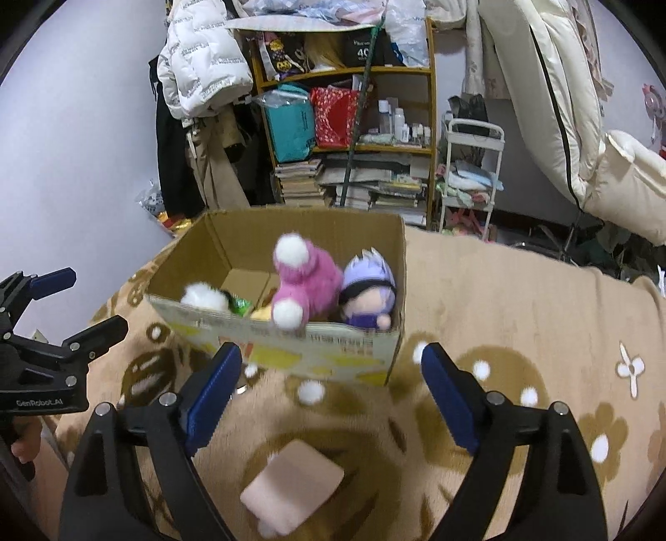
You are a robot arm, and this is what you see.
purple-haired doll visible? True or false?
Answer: true
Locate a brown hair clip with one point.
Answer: No brown hair clip in view, so I can't say.
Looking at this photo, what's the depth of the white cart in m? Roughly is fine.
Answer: approximately 0.84 m
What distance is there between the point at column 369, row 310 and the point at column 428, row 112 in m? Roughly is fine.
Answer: approximately 1.09 m
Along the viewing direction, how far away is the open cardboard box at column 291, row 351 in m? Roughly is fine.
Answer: approximately 0.21 m
